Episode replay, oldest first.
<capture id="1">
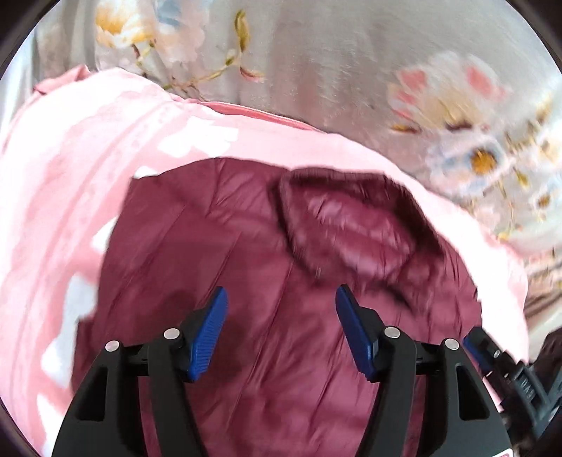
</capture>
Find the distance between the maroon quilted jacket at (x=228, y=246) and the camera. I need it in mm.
approx. 195 mm

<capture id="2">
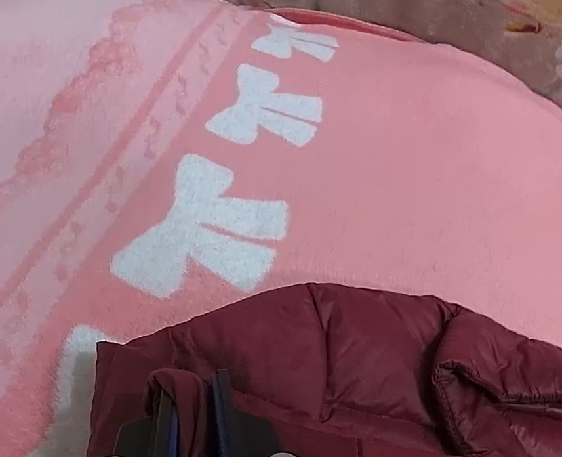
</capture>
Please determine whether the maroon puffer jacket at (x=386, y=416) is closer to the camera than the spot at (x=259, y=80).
yes

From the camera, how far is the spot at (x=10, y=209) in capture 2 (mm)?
approx. 235 mm

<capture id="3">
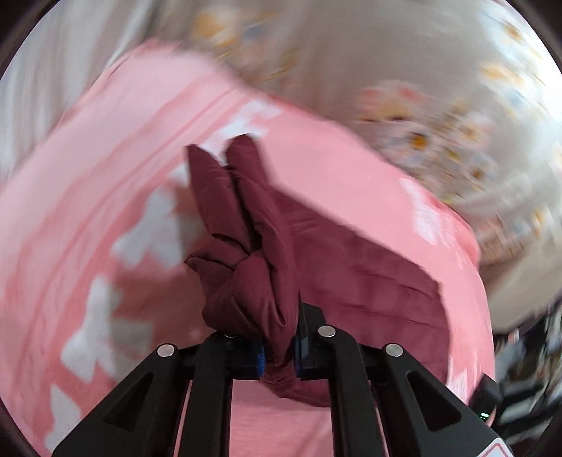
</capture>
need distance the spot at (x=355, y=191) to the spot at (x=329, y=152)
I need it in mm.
approx. 126 mm

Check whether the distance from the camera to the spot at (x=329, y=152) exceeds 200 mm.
yes

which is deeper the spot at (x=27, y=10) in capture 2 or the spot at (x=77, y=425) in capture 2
the spot at (x=27, y=10) in capture 2

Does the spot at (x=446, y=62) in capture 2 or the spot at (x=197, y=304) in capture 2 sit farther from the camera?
the spot at (x=446, y=62) in capture 2

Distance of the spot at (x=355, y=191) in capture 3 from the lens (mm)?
approx. 487 mm

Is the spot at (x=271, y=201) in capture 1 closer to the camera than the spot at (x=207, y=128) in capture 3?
yes

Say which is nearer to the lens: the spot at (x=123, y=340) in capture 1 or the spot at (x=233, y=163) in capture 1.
the spot at (x=123, y=340) in capture 1

